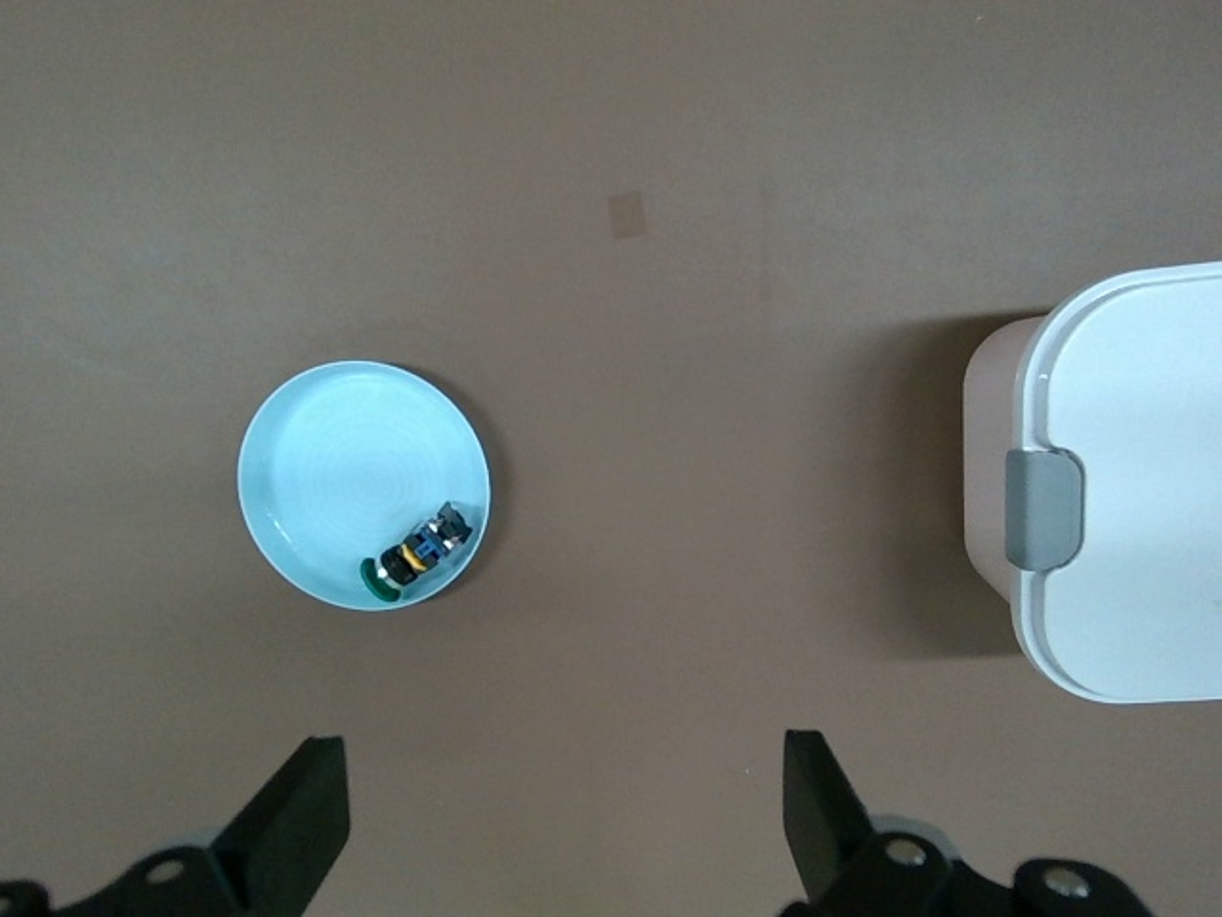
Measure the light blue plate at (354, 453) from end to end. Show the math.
Physical size ≈ 18.3 cm
Edges: (239, 486), (489, 486)
Apparent size = 489 − 239 = 250 px
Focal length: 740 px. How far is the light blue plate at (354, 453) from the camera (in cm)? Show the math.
Distance from the camera = focal length × physical size / apparent size = 740 × 18.3 / 250 = 54.2 cm
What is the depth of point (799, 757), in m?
0.137
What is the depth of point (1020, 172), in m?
0.500
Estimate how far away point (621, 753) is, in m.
0.585
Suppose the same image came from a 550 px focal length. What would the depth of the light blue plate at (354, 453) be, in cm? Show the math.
Distance from the camera = focal length × physical size / apparent size = 550 × 18.3 / 250 = 40.3 cm
